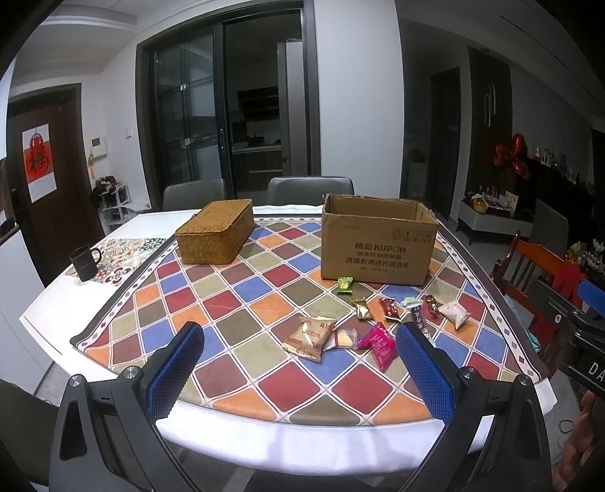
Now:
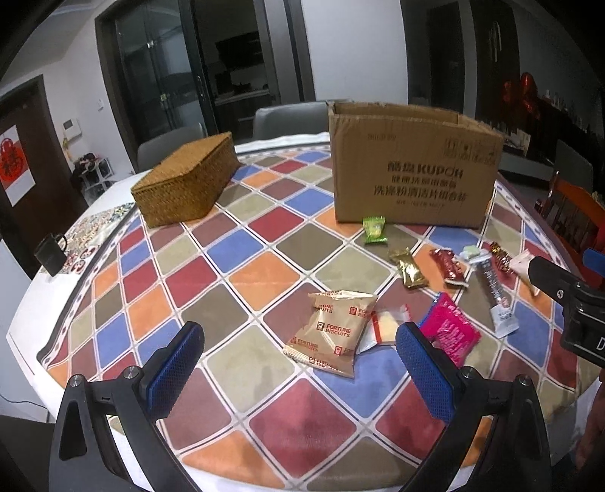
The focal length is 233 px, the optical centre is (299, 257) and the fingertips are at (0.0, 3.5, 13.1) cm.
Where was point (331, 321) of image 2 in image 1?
[310, 328]
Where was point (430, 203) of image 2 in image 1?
[383, 269]
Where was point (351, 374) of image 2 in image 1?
[319, 360]
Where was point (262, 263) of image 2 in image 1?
[271, 299]
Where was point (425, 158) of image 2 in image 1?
[379, 240]
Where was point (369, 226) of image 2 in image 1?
[341, 282]
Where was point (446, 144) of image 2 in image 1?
[393, 231]
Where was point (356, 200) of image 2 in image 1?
[334, 265]
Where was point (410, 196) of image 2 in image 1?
[369, 265]
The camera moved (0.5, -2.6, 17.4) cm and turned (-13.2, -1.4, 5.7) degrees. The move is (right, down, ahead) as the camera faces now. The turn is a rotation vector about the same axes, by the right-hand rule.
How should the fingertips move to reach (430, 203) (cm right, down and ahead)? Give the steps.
In image 1: (383, 269)
Lens distortion: too large to triangulate
Depth by eye ~ 26.8 cm
Right of the camera ~ 17.3 cm
Down from the camera ~ -7.2 cm
Offset = (right, down, depth) - fingertips = (17.3, -7.2, 26.8) - (0.0, 3.5, 13.1) = (17.3, -10.7, 13.7) cm
Between the fingers? no
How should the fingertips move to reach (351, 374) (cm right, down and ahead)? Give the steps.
In image 1: (319, 360)
Lens distortion: large, but it mostly cancels out here
Corrected for the turn = (319, 360) rotated by (13.2, 1.4, -5.7) degrees = (330, 299)
Disparity in y = 299 - 374 = -75 px
Pixels from centre = 299 - 257 = 42 px
Depth = (focal length * move down - pixels from centre * move ahead) / disparity = (233 * (-2.6) - 42 * 17.4) / (-75) = (-605.8 - 730.8) / (-75) = -1336.6 / (-75) = 17.8 cm
Right of the camera ~ 4.5 cm
Down from the camera ~ 10.0 cm
Offset = (right, down, depth) - fingertips = (4.5, 10.0, 17.8) - (0.0, 3.5, 13.1) = (4.5, 6.5, 4.7) cm
Between the fingers? no
